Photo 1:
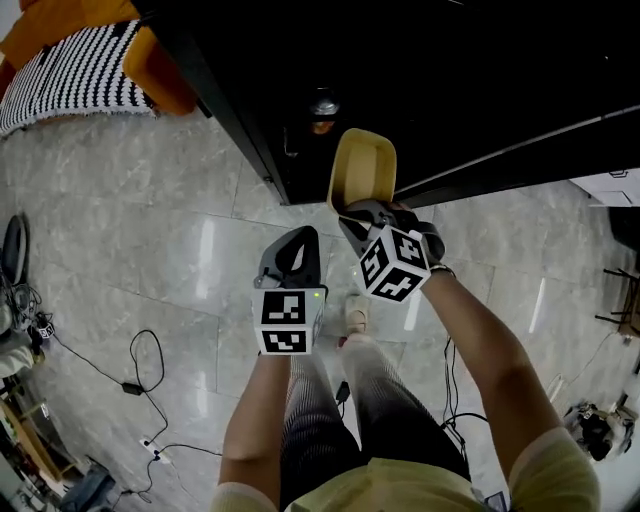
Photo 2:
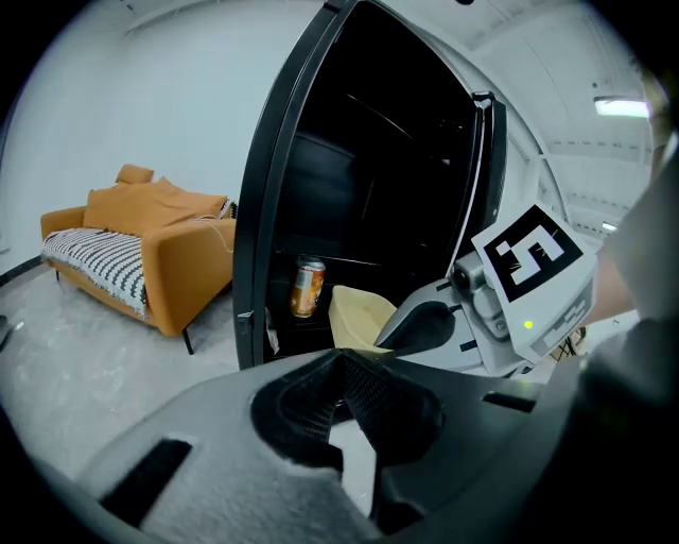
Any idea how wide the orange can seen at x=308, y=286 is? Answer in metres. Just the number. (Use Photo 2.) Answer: 0.053
